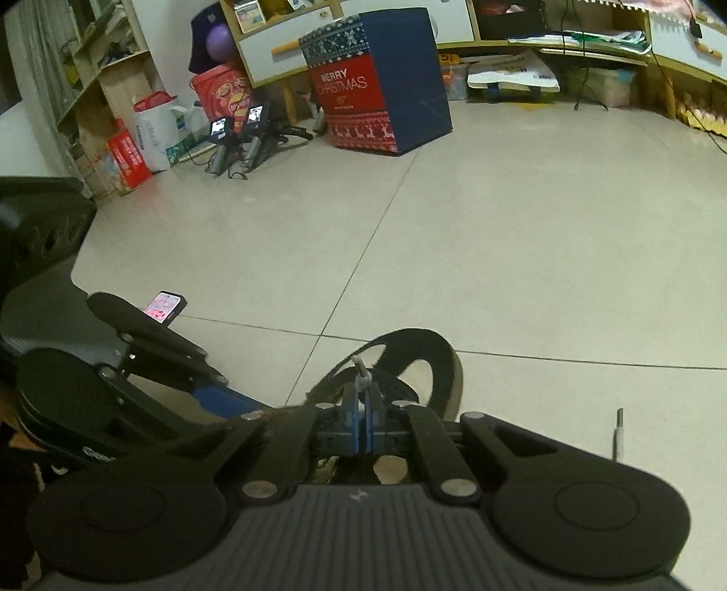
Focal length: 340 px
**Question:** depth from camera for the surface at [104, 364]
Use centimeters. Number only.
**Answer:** 12.5

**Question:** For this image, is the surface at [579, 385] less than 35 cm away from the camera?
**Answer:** Yes

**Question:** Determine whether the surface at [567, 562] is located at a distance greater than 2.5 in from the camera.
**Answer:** No

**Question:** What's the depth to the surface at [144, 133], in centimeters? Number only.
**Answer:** 128.4

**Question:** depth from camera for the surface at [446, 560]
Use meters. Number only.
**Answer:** 0.039

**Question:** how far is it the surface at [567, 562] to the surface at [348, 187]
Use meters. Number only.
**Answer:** 0.586

